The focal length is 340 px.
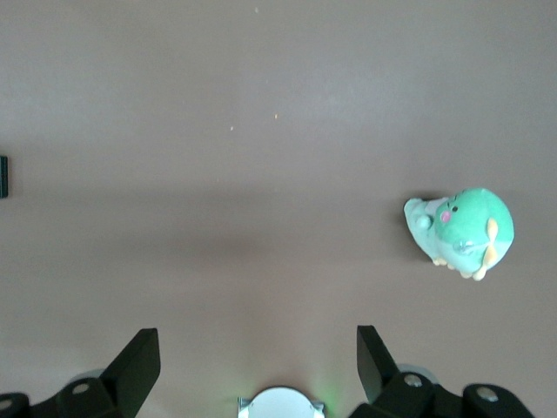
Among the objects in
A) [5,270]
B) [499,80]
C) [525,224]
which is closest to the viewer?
[499,80]

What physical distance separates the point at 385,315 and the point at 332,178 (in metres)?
0.299

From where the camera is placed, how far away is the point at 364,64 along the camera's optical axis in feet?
1.892

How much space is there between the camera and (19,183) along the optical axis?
646mm

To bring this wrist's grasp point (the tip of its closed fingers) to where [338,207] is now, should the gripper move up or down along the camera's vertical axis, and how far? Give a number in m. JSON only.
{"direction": "up", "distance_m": 0.065}

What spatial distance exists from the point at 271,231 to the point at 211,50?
1.116 ft

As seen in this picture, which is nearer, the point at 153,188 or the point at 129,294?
the point at 153,188

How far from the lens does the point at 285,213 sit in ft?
2.097

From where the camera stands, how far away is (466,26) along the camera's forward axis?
557 mm

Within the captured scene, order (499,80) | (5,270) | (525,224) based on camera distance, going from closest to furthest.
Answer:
(499,80), (525,224), (5,270)

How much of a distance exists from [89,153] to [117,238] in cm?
16.9

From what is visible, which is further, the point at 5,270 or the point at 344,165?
the point at 5,270

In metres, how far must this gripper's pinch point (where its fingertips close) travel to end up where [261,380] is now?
0.634

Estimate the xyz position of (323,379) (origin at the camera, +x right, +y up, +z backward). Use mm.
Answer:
(91, -360, -714)

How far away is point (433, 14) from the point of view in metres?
0.555

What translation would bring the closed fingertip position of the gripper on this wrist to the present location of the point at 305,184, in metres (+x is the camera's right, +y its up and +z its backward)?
(0.056, 0.108, -0.462)

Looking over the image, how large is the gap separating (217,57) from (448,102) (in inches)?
16.21

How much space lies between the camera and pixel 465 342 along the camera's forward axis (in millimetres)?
683

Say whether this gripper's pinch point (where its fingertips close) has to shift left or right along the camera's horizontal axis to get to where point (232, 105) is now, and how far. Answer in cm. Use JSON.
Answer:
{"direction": "left", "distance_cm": 7.5}

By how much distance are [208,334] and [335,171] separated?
42.4 centimetres

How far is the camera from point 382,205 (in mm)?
628

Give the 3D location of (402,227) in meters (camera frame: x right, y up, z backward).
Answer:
(0.230, -0.033, -0.636)

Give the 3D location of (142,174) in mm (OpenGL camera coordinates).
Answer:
(-261, 67, -634)

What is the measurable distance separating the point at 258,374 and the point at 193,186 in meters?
0.419

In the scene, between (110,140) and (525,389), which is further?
(525,389)

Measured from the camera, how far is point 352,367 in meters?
0.706

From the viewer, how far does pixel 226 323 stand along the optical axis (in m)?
0.693
